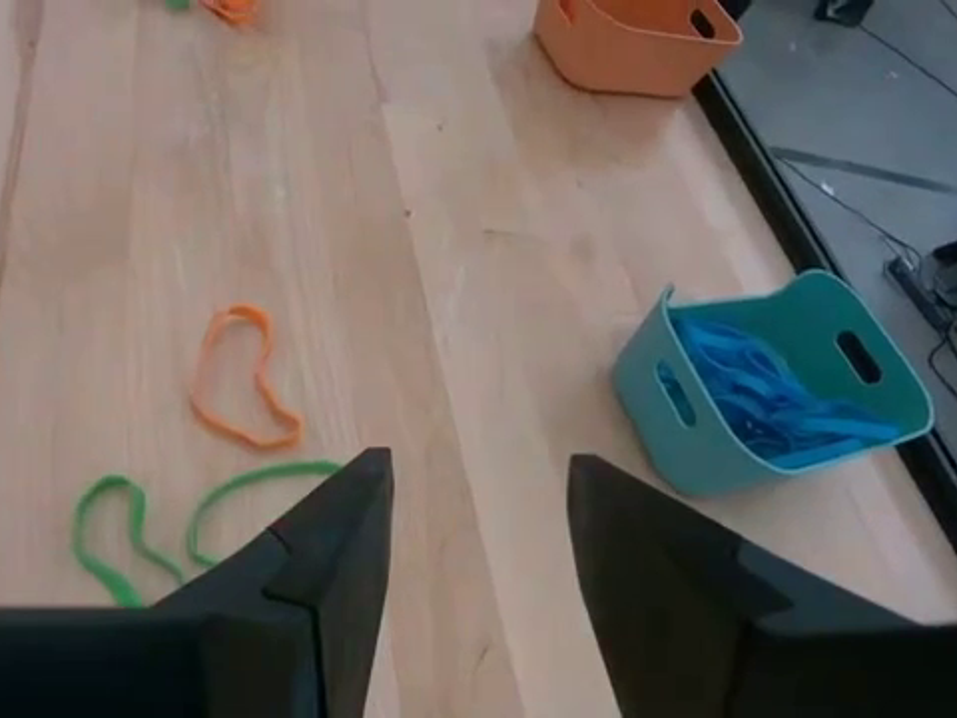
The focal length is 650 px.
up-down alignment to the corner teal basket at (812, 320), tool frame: 5.5 cm down
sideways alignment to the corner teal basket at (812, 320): 21.7 cm right
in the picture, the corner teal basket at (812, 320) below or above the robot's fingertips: above
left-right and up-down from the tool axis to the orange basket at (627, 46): 13.3 cm right / 10.5 cm up
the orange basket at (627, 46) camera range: 46.2 cm
